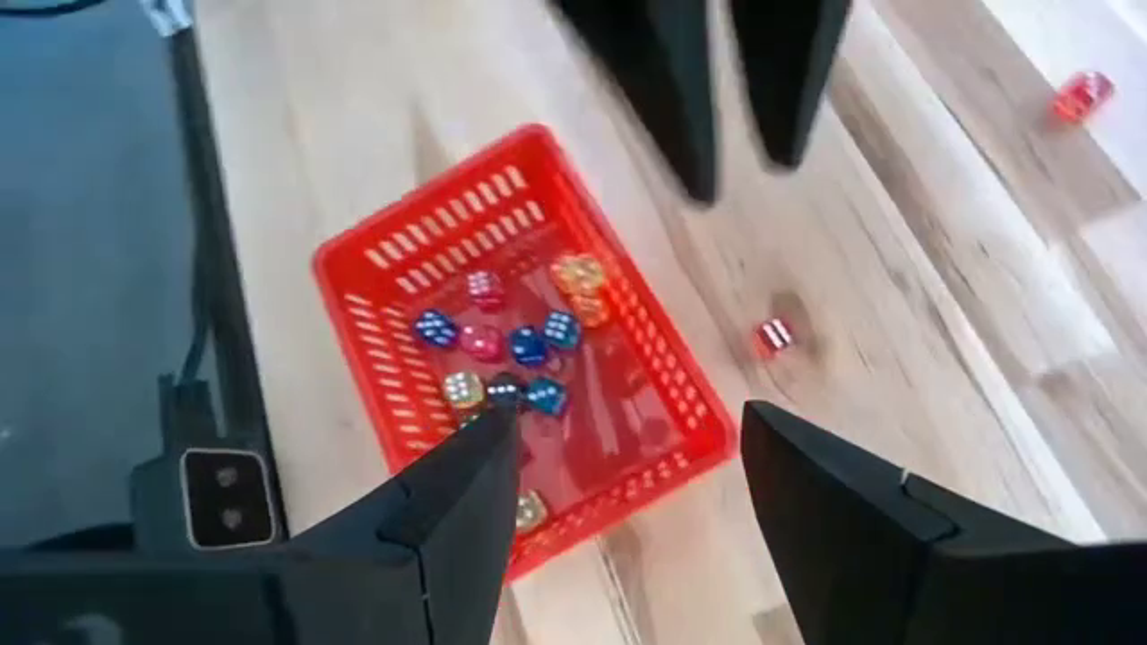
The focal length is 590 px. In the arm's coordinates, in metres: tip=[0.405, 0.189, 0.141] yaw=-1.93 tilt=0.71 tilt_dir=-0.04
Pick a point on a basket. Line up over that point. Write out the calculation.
Basket: pixel (504, 214)
Spot straight below the gripper: (687, 458)
Error right in the image ≈ -0.081 m
Error up in the image ≈ 0.114 m
Image right, in the arm's axes = (cos(yaw), sin(yaw)) = (cos(-1.93), sin(-1.93)) = (-0.352, -0.936)
Image up, in the arm's axes = (-sin(yaw), cos(yaw)) = (0.936, -0.352)
Move = error right × image right + error up × image up = -0.081 × (-0.352, -0.936) + 0.114 × (0.936, -0.352) = (0.135, 0.036) m
Target = tip + move = (0.405, 0.189) + (0.135, 0.036) = (0.540, 0.225) m
Length of the move = √(0.135² + 0.036²) = 0.140 m
Lined up before moving (within 0.02 m)? 0.140 ≥ 0.02, so no
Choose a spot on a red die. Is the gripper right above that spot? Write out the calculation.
Red die: pixel (479, 341)
Spot straight below the gripper: (687, 458)
Error right in the image ≈ -0.094 m
Error up in the image ≈ 0.056 m
Image right, in the arm's axes = (cos(yaw), sin(yaw)) = (cos(-1.93), sin(-1.93)) = (-0.352, -0.936)
Image up, in the arm's axes = (-sin(yaw), cos(yaw)) = (0.936, -0.352)
Move = error right × image right + error up × image up = -0.094 × (-0.352, -0.936) + 0.056 × (0.936, -0.352) = (0.086, 0.068) m
Target = tip + move = (0.405, 0.189) + (0.086, 0.068) = (0.491, 0.257) m
Length of the move = √(0.086² + 0.068²) = 0.110 m
Lined up (within 0.02 m)? 0.110 ≥ 0.02, so no
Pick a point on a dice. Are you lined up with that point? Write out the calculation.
Dice: pixel (436, 328)
Spot straight below the gripper: (687, 458)
Error right in the image ≈ -0.114 m
Error up in the image ≈ 0.063 m
Image right, in the arm's axes = (cos(yaw), sin(yaw)) = (cos(-1.93), sin(-1.93)) = (-0.352, -0.936)
Image up, in the arm's axes = (-sin(yaw), cos(yaw)) = (0.936, -0.352)
Move = error right × image right + error up × image up = -0.114 × (-0.352, -0.936) + 0.063 × (0.936, -0.352) = (0.099, 0.085) m
Target = tip + move = (0.405, 0.189) + (0.099, 0.085) = (0.504, 0.274) m
Length of the move = √(0.099² + 0.085²) = 0.130 m
Lined up (within 0.02 m)? 0.130 ≥ 0.02, so no
